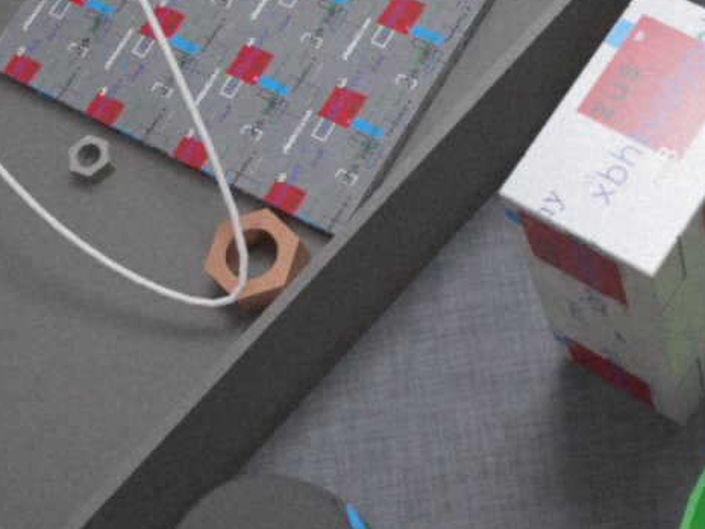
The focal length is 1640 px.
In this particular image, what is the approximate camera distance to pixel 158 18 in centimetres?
79.3

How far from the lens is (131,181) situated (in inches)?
30.45

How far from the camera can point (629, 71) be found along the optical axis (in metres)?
0.55

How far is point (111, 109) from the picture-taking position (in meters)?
0.78

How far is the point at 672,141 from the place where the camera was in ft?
1.76

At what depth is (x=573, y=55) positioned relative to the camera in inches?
27.70

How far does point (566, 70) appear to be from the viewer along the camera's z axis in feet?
2.32

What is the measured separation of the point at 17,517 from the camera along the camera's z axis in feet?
2.28

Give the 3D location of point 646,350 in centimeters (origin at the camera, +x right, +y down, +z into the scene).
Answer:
(10.8, 3.2, 60.3)

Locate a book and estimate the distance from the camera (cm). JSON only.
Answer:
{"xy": [253, 40], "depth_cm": 77.5}

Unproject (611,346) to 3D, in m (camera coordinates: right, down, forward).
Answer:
(0.099, 0.031, 0.628)

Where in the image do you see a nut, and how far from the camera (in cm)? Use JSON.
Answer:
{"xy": [255, 237], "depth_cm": 73.4}
